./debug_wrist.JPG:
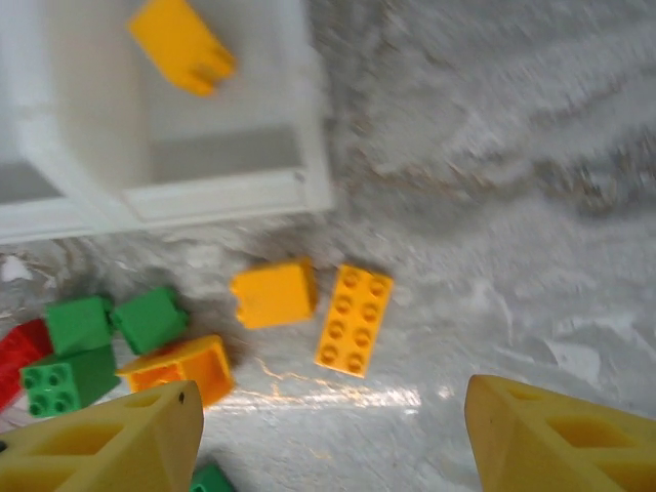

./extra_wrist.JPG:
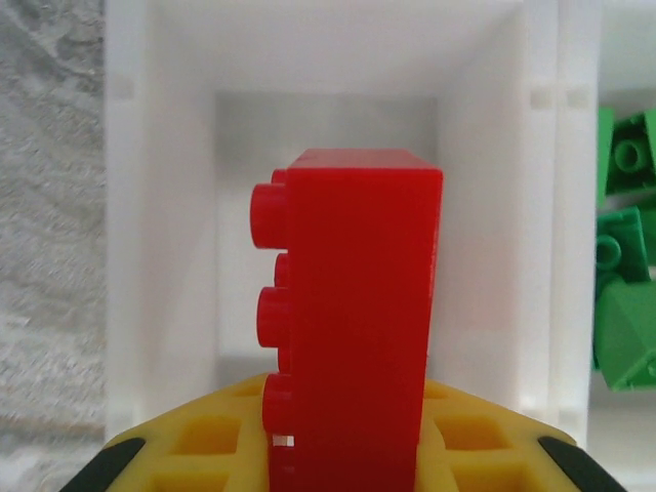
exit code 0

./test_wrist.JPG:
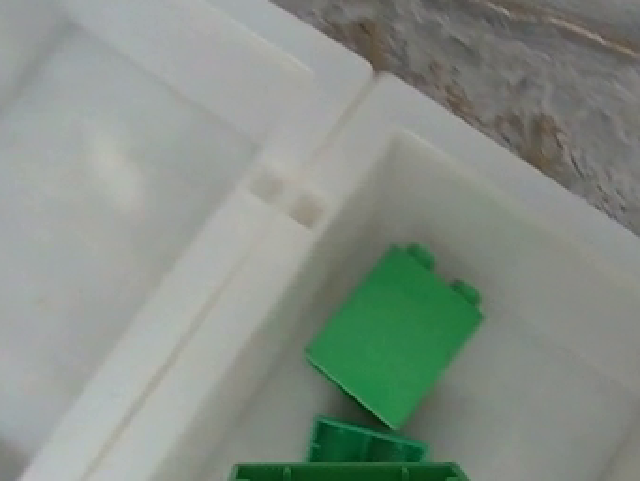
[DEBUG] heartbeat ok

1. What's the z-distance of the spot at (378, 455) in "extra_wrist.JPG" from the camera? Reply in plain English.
Somewhere near 6.2 cm.
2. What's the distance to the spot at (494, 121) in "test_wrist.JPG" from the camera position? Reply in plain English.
24.0 cm or so.
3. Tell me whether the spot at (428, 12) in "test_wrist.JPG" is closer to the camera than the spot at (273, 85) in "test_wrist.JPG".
No.
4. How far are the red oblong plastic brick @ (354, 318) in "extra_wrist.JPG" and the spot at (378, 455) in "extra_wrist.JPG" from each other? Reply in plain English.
My estimate is 2.4 cm.
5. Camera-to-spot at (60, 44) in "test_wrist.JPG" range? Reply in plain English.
24.5 cm, roughly.
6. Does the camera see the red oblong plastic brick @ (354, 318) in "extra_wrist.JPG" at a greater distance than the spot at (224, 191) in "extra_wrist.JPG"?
No.
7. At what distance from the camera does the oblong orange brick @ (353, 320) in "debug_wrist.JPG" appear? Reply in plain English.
I'd estimate 23.8 cm.
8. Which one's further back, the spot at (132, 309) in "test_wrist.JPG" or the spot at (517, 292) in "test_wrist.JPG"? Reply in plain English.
The spot at (132, 309) in "test_wrist.JPG", by depth.
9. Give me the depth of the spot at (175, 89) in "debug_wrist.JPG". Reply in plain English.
23.8 cm.
